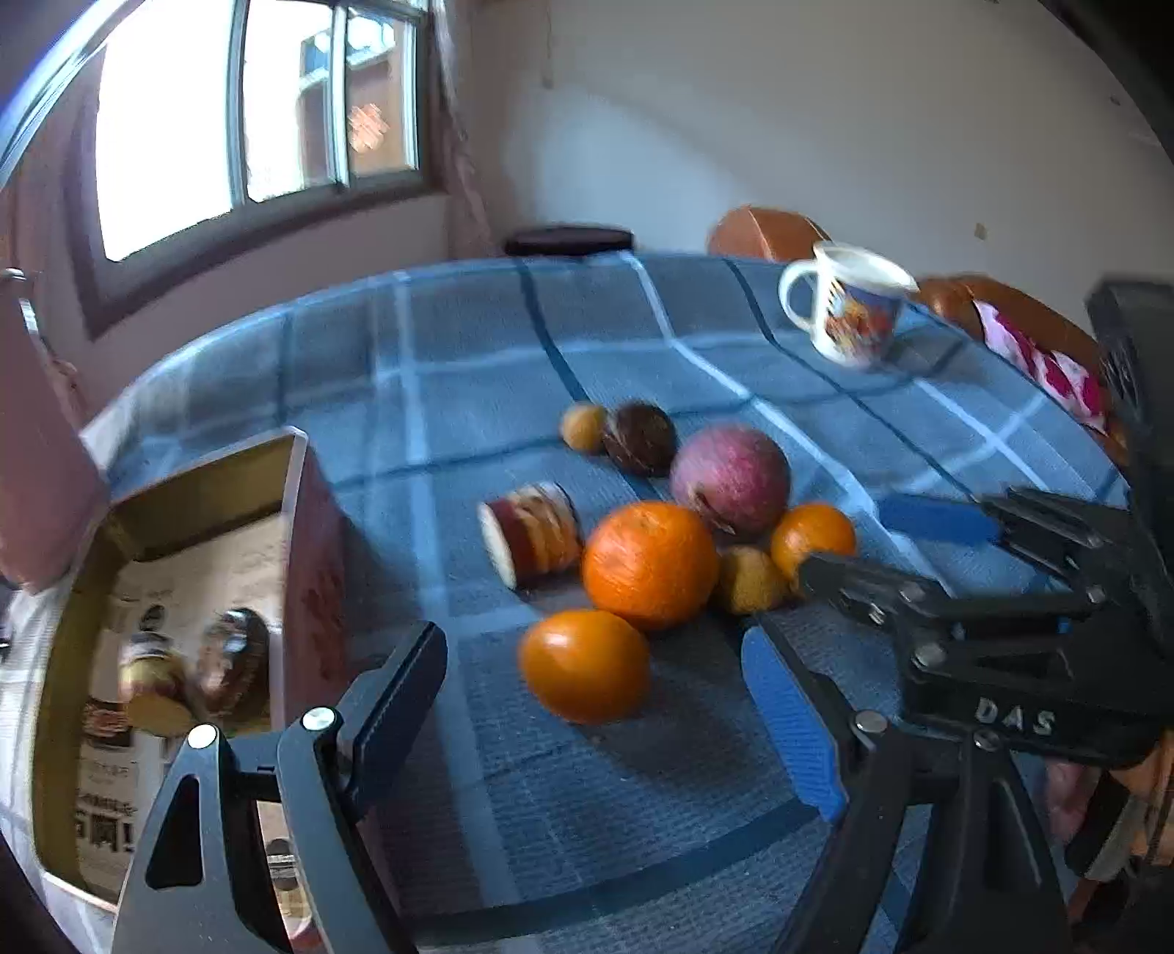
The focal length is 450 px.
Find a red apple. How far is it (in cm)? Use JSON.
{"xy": [731, 470], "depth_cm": 16.5}
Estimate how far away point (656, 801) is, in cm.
11.4
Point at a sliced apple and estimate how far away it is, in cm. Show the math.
Position in the image: (533, 533)
Endpoints: (515, 490), (548, 575)
Apparent size = √((548 - 515)² + (575 - 490)²) = 91 px
Real size ≈ 3.4 cm
Depth = focal length · real size / apparent size = 450 · 3.4 / 91 = 16.8 cm
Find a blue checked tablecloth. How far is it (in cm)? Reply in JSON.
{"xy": [514, 353], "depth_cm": 31.6}
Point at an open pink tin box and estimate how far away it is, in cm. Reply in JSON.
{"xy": [309, 558], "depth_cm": 13.8}
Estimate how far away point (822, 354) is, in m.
0.374
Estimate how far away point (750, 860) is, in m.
0.096
